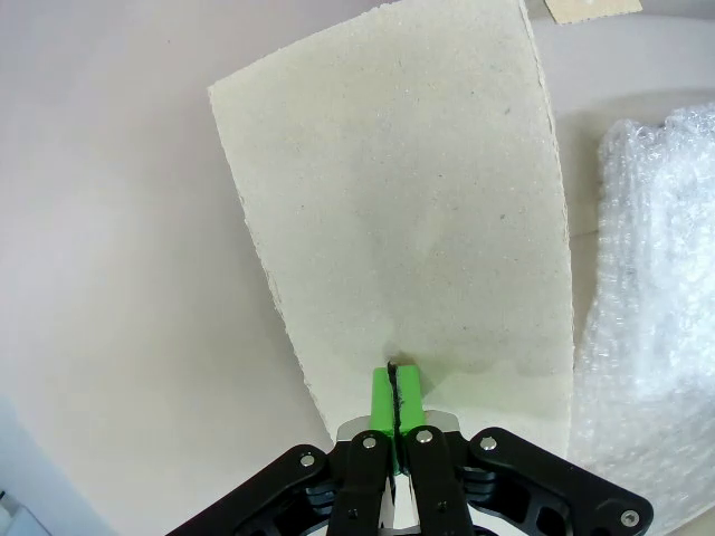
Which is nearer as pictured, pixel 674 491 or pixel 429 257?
pixel 429 257

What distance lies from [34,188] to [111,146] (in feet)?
0.264

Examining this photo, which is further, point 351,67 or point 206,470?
point 206,470

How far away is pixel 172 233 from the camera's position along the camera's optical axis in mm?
225

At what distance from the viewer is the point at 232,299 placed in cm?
23.9

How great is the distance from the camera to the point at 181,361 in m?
0.259

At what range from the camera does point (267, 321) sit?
0.243 metres

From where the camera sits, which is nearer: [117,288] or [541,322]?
[541,322]

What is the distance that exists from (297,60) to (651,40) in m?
0.213

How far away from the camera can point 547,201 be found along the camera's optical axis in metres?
0.110

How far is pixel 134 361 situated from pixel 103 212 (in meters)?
0.110

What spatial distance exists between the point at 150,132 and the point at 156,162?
18 mm

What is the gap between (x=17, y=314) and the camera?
0.843 feet

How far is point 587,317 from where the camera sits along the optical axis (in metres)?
0.232

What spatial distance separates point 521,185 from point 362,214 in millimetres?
52

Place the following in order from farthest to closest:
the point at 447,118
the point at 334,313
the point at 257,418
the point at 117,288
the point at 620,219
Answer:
the point at 257,418 > the point at 117,288 > the point at 620,219 > the point at 334,313 > the point at 447,118

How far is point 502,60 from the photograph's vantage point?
0.326 feet

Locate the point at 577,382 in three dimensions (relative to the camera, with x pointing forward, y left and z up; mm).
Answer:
(248, -156, -77)

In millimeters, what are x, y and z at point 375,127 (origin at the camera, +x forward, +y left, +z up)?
(121, -7, 45)

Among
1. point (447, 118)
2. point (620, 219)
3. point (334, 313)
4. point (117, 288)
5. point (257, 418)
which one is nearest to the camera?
point (447, 118)

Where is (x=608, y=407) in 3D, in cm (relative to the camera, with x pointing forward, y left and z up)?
(25.7, -19.4, -10.3)

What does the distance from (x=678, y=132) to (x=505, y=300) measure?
0.601ft

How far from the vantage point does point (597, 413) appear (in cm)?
25.9
